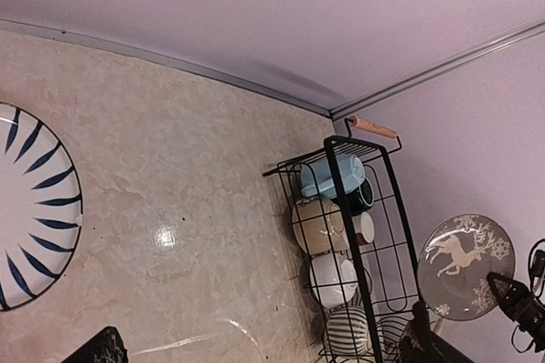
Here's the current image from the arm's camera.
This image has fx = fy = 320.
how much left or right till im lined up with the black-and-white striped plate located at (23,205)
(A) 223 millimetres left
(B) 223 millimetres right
A
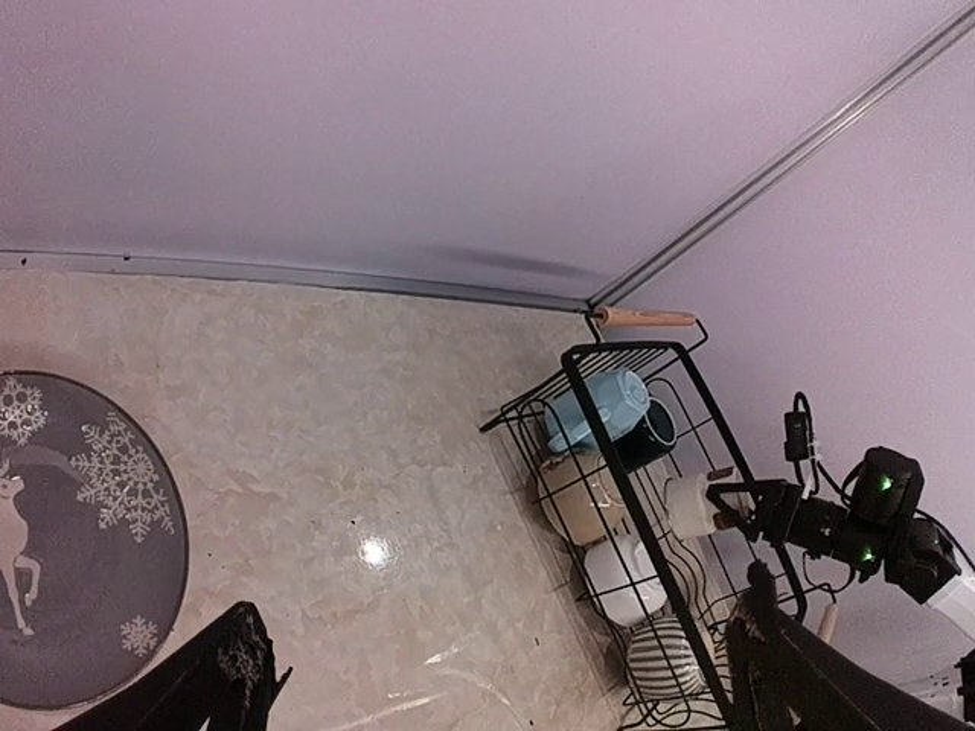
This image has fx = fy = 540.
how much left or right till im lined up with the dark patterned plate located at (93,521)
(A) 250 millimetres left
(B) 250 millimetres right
A
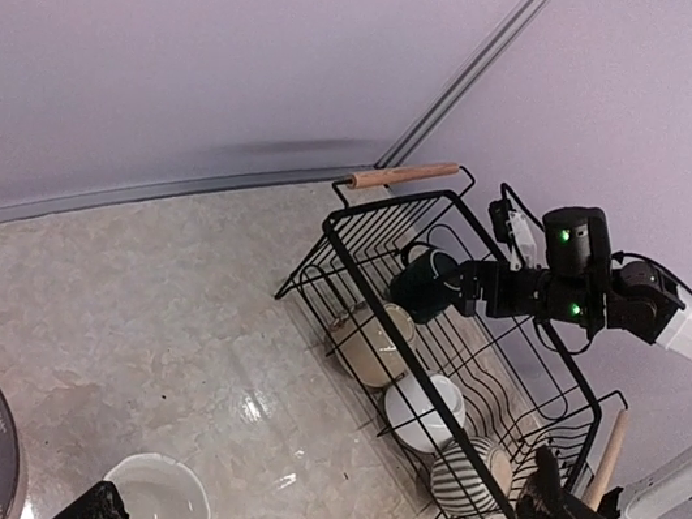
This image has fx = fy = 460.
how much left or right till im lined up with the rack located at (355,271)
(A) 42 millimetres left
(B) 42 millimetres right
B
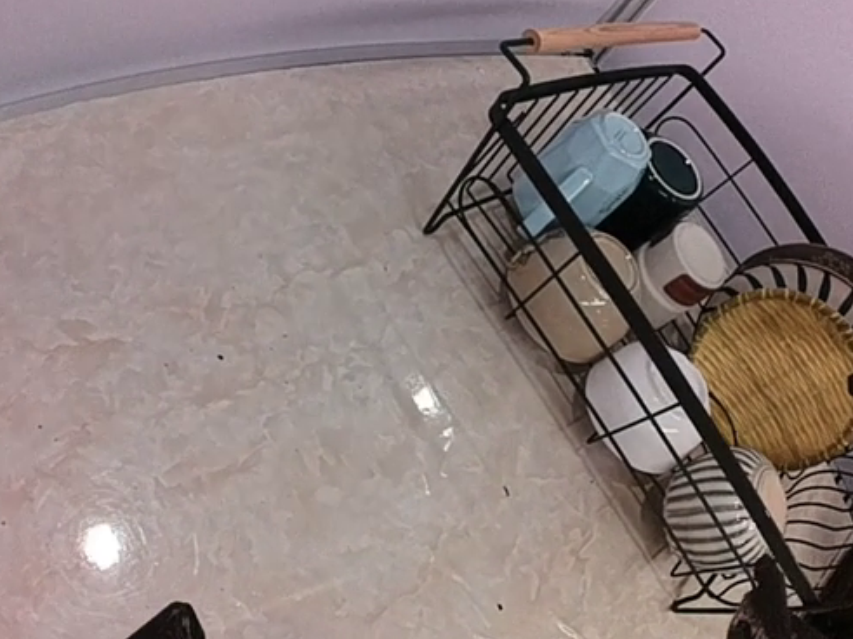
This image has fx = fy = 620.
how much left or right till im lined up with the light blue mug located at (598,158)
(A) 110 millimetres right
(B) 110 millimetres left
A
